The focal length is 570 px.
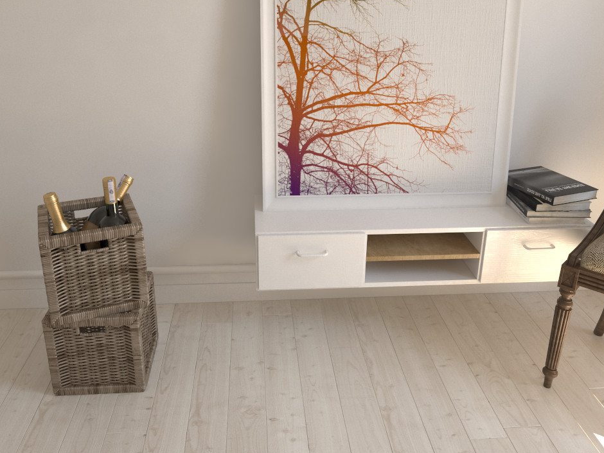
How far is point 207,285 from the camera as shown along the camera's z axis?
221 cm

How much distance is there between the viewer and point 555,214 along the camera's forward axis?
1871 millimetres

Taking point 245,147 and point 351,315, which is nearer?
point 245,147

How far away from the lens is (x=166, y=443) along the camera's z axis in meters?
1.61

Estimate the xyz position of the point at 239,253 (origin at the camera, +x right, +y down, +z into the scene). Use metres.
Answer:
(-0.24, 0.10, 2.18)

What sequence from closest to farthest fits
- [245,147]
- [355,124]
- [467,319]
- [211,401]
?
[211,401], [355,124], [245,147], [467,319]

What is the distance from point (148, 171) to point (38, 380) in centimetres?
76

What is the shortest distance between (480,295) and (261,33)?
4.42 feet

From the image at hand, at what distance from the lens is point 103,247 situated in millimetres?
1634

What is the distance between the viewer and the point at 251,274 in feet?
7.26

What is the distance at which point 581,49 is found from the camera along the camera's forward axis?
196cm

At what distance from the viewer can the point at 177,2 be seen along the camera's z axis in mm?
1781

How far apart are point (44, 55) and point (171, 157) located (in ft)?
1.74

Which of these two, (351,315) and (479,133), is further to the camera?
(351,315)

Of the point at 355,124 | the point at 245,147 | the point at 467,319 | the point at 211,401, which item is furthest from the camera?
the point at 467,319

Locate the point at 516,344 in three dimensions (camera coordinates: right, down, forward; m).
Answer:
(0.75, 0.41, 2.03)

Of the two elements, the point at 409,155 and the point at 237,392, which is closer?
the point at 237,392

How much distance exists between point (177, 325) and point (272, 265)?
0.51 m

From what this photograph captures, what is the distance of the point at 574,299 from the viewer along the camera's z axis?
2.31 metres

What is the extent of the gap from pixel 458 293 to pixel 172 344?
1.13m

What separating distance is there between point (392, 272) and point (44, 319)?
43.5 inches

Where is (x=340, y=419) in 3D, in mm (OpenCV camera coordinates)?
(110, 555, 1696)

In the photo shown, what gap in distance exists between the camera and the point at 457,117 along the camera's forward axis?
191 cm
